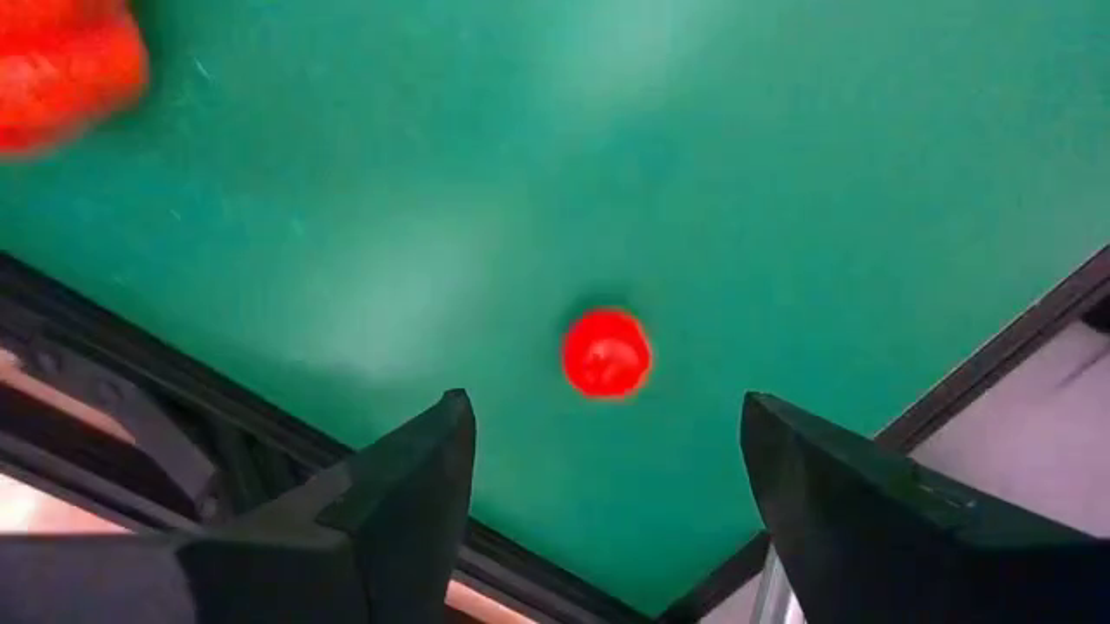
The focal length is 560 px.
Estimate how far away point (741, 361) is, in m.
0.23
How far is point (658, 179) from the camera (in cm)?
20.0
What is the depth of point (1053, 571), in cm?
4.6
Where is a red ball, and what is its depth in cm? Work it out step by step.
Pixel: (607, 349)
Opposite edges: (562, 353), (651, 353)
Size in pixels = 651 - 562 = 89 px
True size ≈ 3.2 cm
Depth = focal length * true size / size in pixels = 560 * 3.2 / 89 = 20.1 cm
